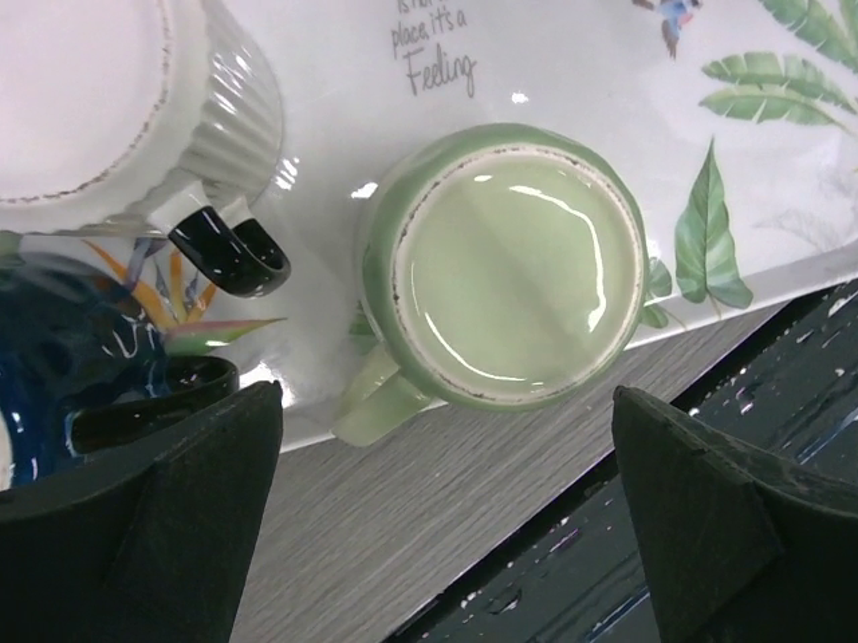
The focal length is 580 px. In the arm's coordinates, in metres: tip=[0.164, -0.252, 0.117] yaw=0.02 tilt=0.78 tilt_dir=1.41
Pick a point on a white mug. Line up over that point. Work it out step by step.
White mug: pixel (78, 107)
Spot straight below the gripper: (440, 387)
Error right in the picture ≈ -0.082 m
Error up in the picture ≈ 0.069 m
Picture right, in the arm's axes = (cos(yaw), sin(yaw)) = (cos(0.02), sin(0.02)) = (1.000, 0.020)
Picture up, in the arm's axes = (-sin(yaw), cos(yaw)) = (-0.020, 1.000)
Move = error right · picture right + error up · picture up = -0.082 · (1.000, 0.020) + 0.069 · (-0.020, 1.000) = (-0.083, 0.067) m
Target = tip + move = (0.164, -0.252) + (-0.083, 0.067) = (0.081, -0.185) m
Distance to move = √((-0.083)² + 0.067²) = 0.107 m
Lined up already (within 0.02 m)? 0.107 ≥ 0.02, so no
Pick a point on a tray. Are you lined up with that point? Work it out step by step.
Tray: pixel (754, 106)
Spot straight below the gripper: (440, 387)
Error right in the picture ≈ 0.152 m
Error up in the picture ≈ 0.103 m
Picture right, in the arm's axes = (cos(yaw), sin(yaw)) = (cos(0.02), sin(0.02)) = (1.000, 0.020)
Picture up, in the arm's axes = (-sin(yaw), cos(yaw)) = (-0.020, 1.000)
Move = error right · picture right + error up · picture up = 0.152 · (1.000, 0.020) + 0.103 · (-0.020, 1.000) = (0.150, 0.106) m
Target = tip + move = (0.164, -0.252) + (0.150, 0.106) = (0.314, -0.146) m
Distance to move = √(0.150² + 0.106²) = 0.184 m
Lined up (within 0.02 m)? 0.184 ≥ 0.02, so no
